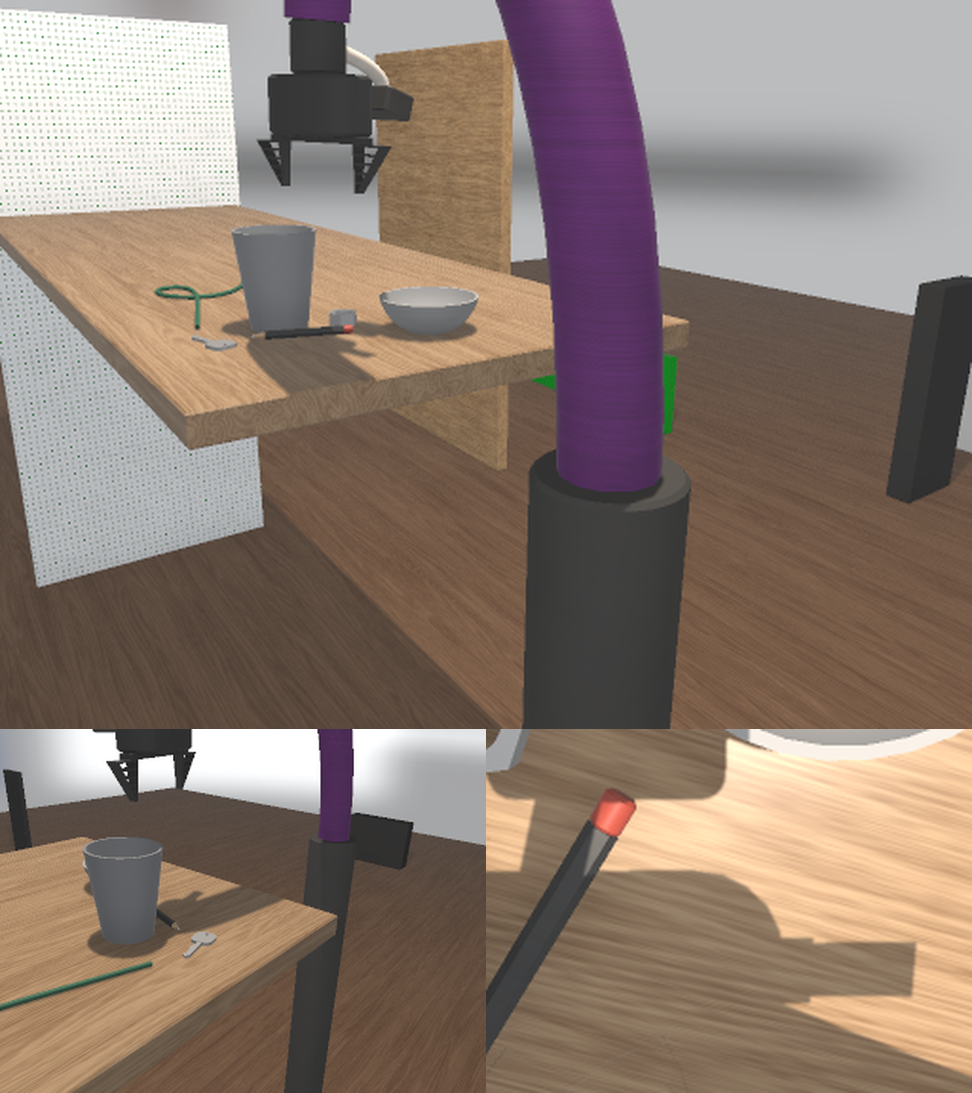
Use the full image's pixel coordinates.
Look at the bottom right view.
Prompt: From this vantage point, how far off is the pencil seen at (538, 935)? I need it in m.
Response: 0.207m

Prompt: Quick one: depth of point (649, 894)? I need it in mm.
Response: 215mm

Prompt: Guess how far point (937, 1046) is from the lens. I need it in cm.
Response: 23.1cm

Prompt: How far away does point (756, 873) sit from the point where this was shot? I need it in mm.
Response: 215mm

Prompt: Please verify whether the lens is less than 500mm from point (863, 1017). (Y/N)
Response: Y

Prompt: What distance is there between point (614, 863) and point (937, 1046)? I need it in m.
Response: 0.101m

